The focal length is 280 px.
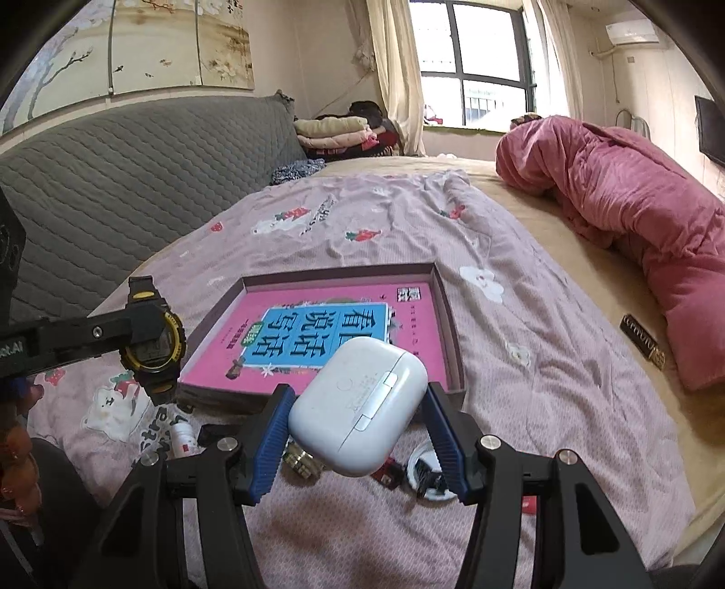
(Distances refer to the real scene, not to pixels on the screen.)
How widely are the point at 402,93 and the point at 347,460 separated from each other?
9.124 feet

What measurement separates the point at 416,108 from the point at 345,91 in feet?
2.407

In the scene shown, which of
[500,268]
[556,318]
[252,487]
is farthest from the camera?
[500,268]

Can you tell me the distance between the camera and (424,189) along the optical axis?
790 mm

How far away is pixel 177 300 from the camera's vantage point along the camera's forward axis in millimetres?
425

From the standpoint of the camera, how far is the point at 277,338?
32.5 centimetres

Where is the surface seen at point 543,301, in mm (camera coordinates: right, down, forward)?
(235, -20, 301)

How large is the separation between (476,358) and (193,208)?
1.018 meters

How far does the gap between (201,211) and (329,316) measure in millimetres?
857

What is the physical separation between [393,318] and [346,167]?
1377 mm

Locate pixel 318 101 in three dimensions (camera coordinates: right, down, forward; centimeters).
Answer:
(-40.5, -212.2, 211.2)

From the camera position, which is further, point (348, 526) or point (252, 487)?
point (348, 526)

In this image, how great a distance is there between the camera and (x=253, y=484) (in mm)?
64

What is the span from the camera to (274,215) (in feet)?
2.393

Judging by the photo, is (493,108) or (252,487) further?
(493,108)

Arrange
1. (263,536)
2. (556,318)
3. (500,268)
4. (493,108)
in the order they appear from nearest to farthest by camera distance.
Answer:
(263,536), (556,318), (500,268), (493,108)

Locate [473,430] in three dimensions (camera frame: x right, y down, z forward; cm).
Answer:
(3.8, 3.8, 8.3)

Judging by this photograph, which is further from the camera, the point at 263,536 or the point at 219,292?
the point at 219,292

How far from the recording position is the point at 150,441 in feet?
0.687

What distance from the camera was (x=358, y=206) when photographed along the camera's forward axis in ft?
2.269

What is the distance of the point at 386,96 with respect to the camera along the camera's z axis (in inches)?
79.35

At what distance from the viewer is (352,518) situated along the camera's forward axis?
16.3 cm

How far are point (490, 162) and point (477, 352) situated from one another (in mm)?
1585
